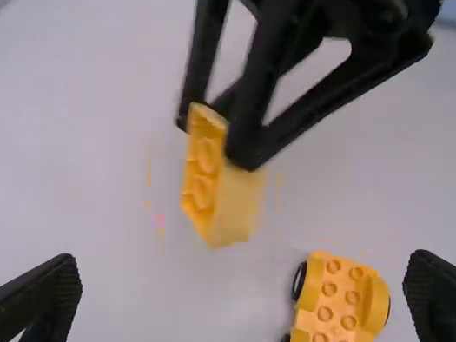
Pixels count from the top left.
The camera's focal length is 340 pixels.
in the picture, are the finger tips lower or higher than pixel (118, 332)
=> higher
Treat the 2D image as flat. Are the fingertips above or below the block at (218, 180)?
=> below
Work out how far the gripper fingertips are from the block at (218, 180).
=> about 33 mm
